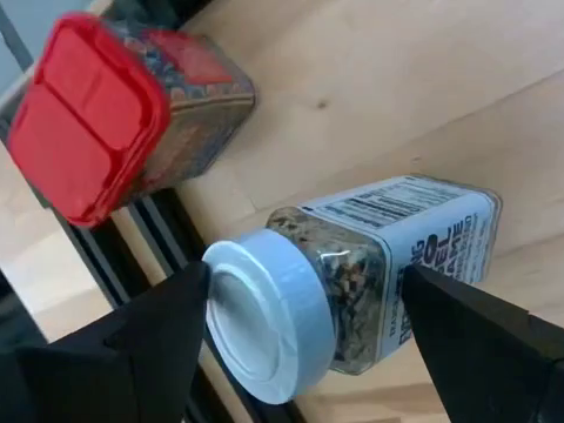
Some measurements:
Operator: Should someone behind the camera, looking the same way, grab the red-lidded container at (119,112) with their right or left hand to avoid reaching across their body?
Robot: left
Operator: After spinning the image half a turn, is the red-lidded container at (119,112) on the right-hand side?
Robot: yes
